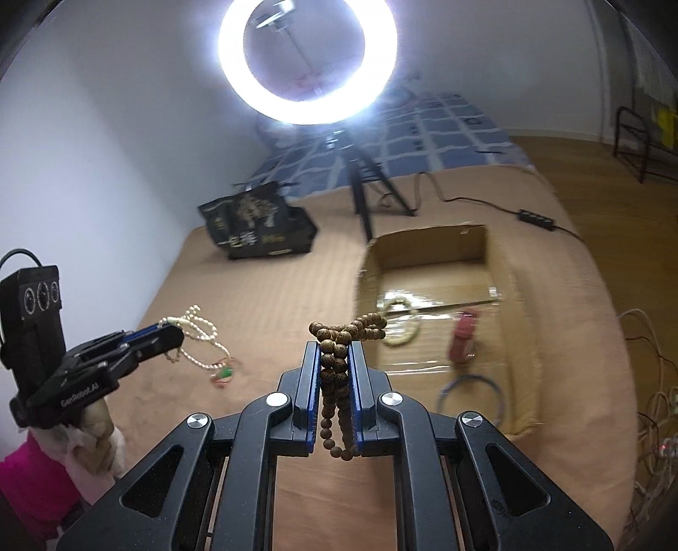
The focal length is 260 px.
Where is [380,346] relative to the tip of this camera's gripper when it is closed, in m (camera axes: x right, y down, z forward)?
(0.056, 0.041, 0.174)

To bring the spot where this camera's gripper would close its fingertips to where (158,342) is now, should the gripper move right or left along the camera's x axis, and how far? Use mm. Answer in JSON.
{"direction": "left", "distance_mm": 126}

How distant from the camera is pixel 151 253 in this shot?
2.048 feet

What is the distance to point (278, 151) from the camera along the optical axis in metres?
1.139

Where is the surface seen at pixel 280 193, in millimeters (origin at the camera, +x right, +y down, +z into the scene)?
(-89, -149, 420)

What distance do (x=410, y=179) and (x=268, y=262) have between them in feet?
1.187

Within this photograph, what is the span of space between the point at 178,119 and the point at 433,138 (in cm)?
86.7

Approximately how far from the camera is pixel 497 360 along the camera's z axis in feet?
0.774

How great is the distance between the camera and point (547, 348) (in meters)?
0.219

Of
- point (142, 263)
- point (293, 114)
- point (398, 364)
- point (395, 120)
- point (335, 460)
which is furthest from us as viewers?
point (395, 120)

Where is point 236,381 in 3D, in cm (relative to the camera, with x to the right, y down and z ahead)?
(-14.4, 14.8, 34.8)

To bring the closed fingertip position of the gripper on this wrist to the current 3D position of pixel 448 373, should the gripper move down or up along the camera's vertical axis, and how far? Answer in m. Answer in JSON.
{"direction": "down", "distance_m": 0.062}

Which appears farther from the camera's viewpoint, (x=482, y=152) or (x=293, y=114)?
(x=482, y=152)

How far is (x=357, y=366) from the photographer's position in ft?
0.321

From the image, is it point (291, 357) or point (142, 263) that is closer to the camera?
point (291, 357)

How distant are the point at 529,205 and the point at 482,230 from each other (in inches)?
7.65

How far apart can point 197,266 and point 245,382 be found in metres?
0.415

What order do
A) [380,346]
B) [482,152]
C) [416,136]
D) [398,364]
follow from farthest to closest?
[416,136] → [482,152] → [380,346] → [398,364]

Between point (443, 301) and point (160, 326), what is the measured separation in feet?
1.002

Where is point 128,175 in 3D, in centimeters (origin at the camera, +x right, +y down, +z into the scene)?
(-58.5, -30.5, 52.8)

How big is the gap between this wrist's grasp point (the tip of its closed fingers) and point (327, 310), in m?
0.250

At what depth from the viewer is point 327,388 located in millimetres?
111

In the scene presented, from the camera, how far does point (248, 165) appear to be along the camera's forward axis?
102.6cm

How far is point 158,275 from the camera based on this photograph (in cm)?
64.4

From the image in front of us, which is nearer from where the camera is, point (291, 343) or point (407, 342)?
point (407, 342)

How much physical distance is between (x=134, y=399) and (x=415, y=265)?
1.993 ft

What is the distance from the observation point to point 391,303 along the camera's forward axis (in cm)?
33.3
